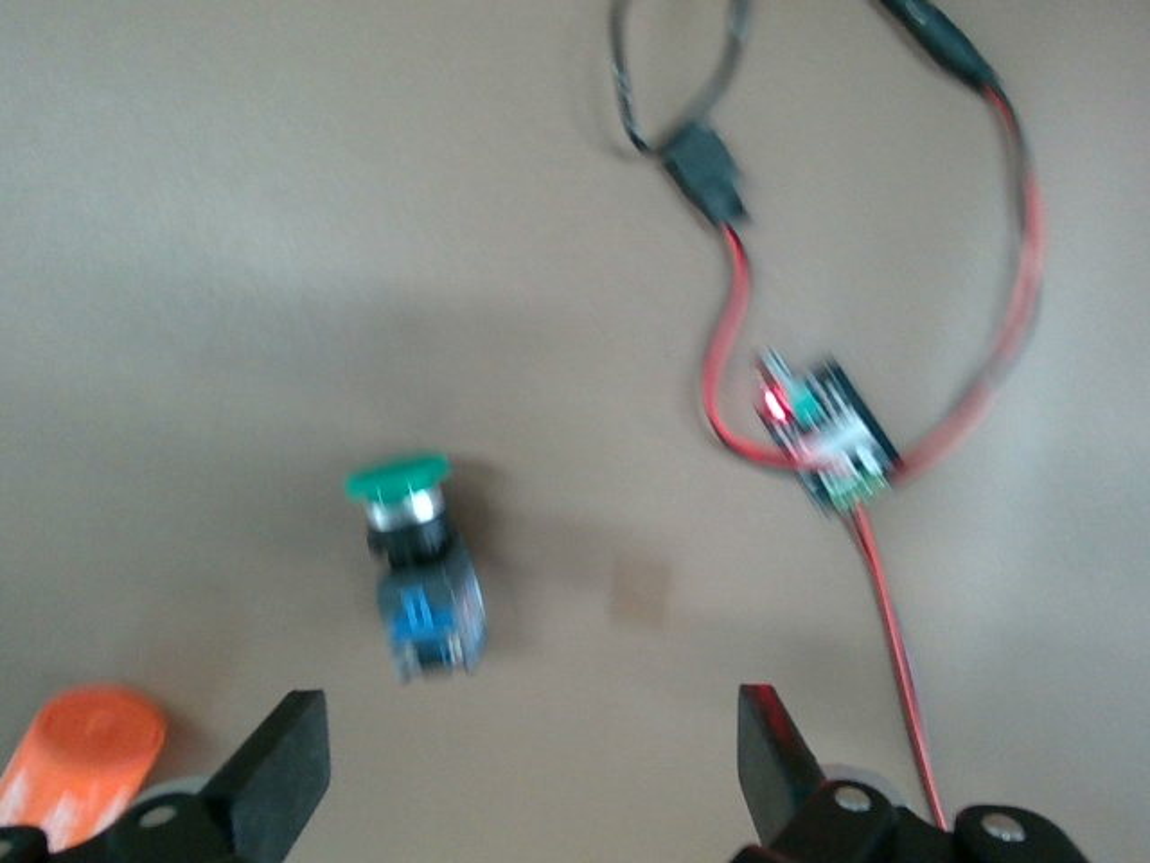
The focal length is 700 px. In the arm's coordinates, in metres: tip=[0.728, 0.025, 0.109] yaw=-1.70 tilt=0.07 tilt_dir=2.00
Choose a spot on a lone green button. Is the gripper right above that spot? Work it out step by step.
Lone green button: at (415, 572)
Where the gripper would land: (574, 555)
Gap right in the picture ≈ -0.056 m
Gap up in the picture ≈ 0.003 m
Picture right, in the arm's axes = (cos(yaw), sin(yaw)) = (cos(-1.70), sin(-1.70)) = (-0.129, -0.992)
Picture up, in the arm's axes = (-sin(yaw), cos(yaw)) = (0.992, -0.129)
Move = gap right × picture right + gap up × picture up = -0.056 × (-0.129, -0.992) + 0.003 × (0.992, -0.129) = (0.010, 0.055) m
Target = tip + move = (0.728, 0.025) + (0.010, 0.055) = (0.738, 0.080) m
Distance to move = √(0.010² + 0.055²) = 0.056 m
Lined up (within 0.02 m)? 0.056 ≥ 0.02, so no
